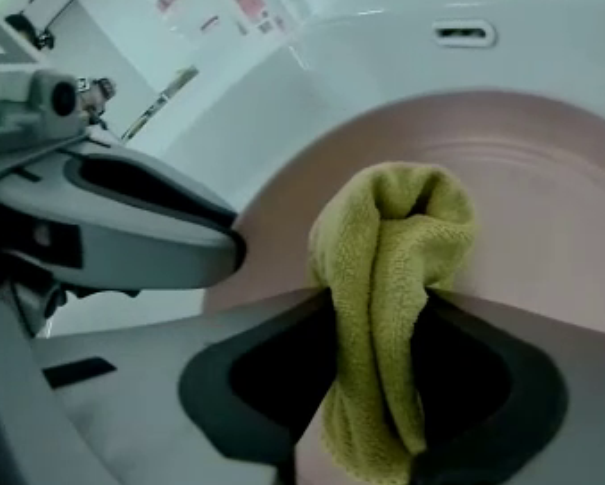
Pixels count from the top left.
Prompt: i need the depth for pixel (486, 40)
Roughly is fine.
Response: 4 in

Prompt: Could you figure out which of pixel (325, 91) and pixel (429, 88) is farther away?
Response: pixel (325, 91)

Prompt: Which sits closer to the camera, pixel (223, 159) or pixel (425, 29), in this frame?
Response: pixel (425, 29)

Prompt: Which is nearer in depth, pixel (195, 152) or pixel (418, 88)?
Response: pixel (418, 88)

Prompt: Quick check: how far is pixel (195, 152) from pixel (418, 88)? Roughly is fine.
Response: 13 in

